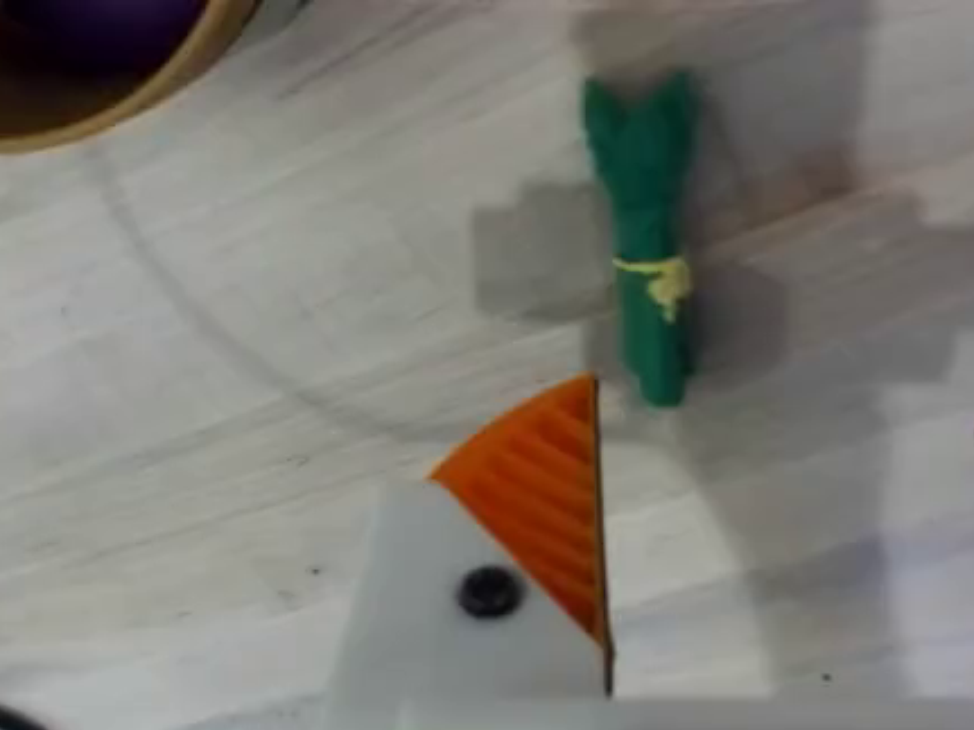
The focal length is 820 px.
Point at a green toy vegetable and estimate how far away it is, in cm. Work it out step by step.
Location: (640, 134)
Endpoints: (639, 100), (639, 389)
Size in pixels = 389 − 100 = 289 px
Actual size ≈ 9.0 cm
Depth = focal length × actual size ÷ size in pixels = 820 × 9.0 ÷ 289 = 25.5 cm
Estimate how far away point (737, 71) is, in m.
0.253
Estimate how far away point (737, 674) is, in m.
0.340
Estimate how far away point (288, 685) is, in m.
0.348
